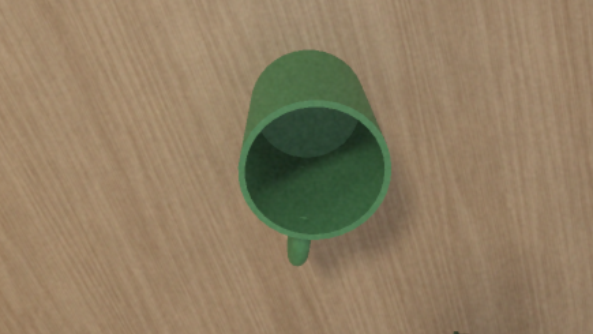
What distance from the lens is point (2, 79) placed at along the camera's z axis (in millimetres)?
345

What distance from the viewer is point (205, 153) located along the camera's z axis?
0.367 m

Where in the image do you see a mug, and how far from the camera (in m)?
(312, 150), 0.363 m

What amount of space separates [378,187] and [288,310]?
17.6 cm

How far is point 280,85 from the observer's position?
28.6 centimetres

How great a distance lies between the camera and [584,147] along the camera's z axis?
14.54 inches

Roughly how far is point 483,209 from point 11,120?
30.6 cm

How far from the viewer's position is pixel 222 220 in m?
0.386

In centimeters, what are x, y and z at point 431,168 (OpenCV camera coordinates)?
(8.5, 0.1, 37.3)

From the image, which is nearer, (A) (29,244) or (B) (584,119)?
(B) (584,119)

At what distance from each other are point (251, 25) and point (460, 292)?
23.2 cm

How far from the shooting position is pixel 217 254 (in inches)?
15.61

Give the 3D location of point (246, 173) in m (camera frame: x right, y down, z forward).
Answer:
(-0.024, 0.003, 0.271)

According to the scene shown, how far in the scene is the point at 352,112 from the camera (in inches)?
9.97

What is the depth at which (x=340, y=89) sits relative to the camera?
0.275m

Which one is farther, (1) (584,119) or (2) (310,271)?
(2) (310,271)

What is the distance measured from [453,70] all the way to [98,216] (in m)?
0.244
